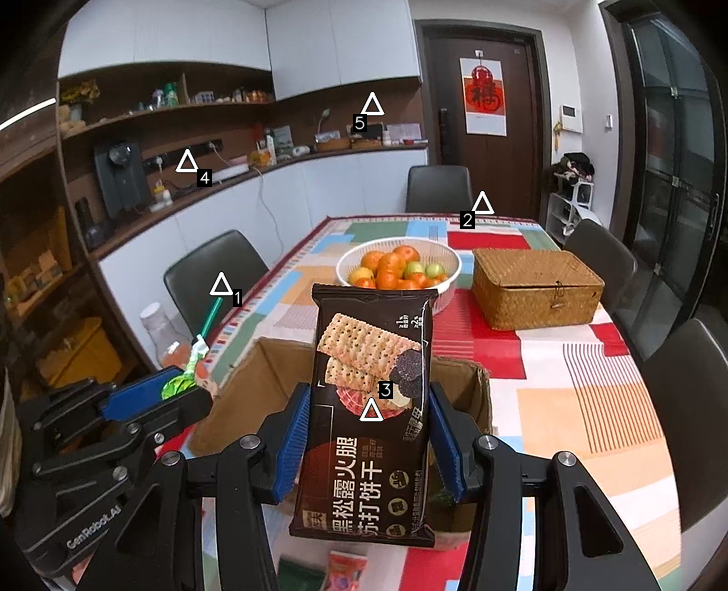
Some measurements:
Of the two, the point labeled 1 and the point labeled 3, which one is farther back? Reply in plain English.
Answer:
Probably the point labeled 1.
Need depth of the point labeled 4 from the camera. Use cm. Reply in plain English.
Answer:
123 centimetres.
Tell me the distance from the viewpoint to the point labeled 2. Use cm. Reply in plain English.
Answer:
It's roughly 211 centimetres from the lens.
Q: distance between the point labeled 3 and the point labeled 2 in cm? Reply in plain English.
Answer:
Somewhere around 244 centimetres.
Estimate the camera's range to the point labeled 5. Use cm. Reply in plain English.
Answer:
About 165 centimetres.
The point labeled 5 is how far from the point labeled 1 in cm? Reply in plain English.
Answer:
That's roughly 174 centimetres.
